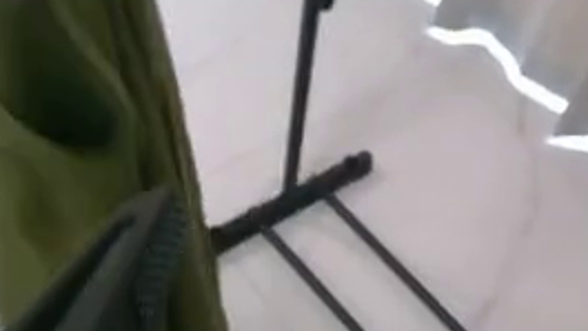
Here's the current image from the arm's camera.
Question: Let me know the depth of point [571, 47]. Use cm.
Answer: 151.6 cm

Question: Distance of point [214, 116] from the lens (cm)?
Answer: 150.2 cm

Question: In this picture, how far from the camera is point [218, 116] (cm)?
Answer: 150.2 cm

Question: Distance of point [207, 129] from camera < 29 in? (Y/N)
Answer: N

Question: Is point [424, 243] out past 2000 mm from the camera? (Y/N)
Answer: N

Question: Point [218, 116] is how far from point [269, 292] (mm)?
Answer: 424 mm

